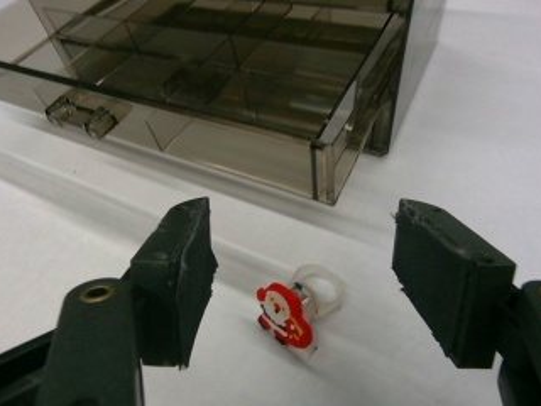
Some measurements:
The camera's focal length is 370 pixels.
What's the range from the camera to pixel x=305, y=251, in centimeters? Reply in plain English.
It's about 15.8 centimetres away.
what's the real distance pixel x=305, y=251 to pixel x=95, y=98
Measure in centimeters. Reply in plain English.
About 10.8 centimetres, straight-line.
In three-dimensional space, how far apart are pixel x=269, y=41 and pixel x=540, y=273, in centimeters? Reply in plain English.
They're about 14.9 centimetres apart.
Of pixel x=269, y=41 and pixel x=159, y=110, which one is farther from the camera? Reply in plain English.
Pixel x=269, y=41 sits farther back.
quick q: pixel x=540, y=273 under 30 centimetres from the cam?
Yes.
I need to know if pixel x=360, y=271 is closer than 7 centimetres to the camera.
No.
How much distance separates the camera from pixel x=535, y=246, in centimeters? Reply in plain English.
It's about 14.8 centimetres away.
